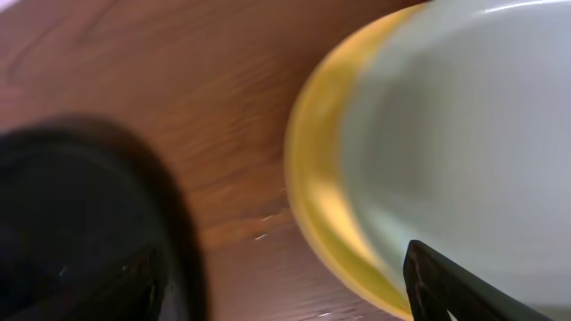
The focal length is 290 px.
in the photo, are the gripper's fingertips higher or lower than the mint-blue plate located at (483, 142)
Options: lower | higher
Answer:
lower
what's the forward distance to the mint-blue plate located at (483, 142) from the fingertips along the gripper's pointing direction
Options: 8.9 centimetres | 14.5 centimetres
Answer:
8.9 centimetres
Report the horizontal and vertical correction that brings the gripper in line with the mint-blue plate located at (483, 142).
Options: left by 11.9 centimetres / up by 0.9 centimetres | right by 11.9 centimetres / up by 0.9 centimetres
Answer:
right by 11.9 centimetres / up by 0.9 centimetres
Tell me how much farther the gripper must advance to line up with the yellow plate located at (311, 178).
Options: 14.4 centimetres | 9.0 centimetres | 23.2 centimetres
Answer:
9.0 centimetres
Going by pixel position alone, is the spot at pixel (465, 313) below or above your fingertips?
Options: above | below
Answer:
below
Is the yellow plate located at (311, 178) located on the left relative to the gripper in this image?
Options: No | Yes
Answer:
No
